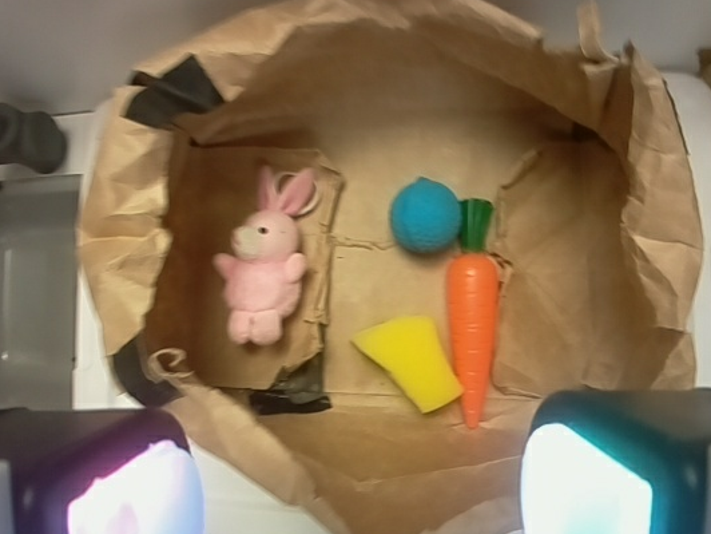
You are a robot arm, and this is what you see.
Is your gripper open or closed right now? My gripper is open, with its two fingers wide apart.
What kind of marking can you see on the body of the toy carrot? It has thin grooves running across it.
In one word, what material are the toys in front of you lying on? Paper
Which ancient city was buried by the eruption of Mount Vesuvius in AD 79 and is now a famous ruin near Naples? Pompeii
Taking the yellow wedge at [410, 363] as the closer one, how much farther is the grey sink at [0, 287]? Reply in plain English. Approximately 4.8 inches.
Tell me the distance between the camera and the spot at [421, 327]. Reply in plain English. Its depth is about 9.4 inches.
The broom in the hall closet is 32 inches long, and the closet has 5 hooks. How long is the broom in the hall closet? 32 inches
